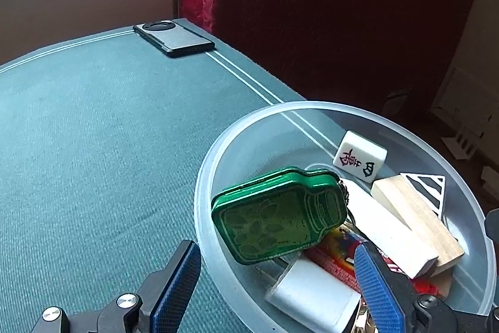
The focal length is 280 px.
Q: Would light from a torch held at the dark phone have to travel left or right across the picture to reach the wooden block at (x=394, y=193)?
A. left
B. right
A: B
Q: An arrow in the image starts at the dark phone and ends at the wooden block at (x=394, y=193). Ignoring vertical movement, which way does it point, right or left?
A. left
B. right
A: B
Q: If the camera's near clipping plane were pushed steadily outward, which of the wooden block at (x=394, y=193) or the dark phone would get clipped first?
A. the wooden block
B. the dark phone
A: A
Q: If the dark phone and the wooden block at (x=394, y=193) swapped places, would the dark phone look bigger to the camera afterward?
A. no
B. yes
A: B
